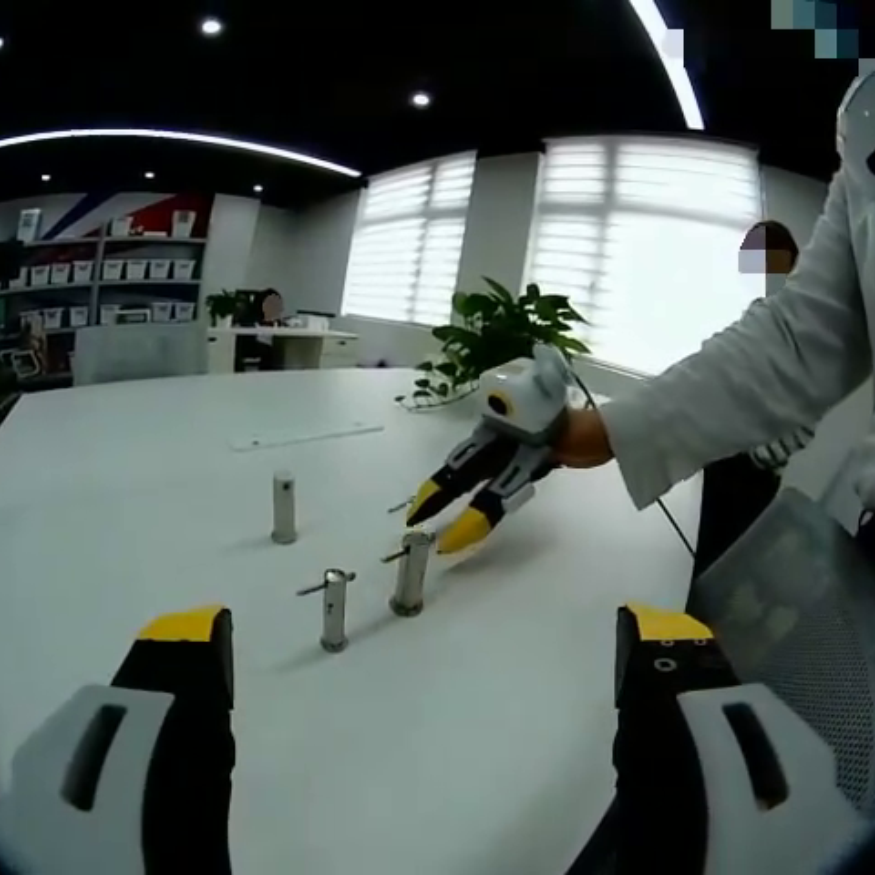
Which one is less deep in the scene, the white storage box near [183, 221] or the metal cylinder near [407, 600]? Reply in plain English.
Should be the metal cylinder.
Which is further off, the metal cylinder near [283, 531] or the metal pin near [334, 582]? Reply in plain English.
The metal cylinder, it's more distant.
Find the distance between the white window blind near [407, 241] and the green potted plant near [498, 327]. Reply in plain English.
I get 3133 millimetres.
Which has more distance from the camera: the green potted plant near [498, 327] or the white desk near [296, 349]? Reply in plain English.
The white desk, by depth.
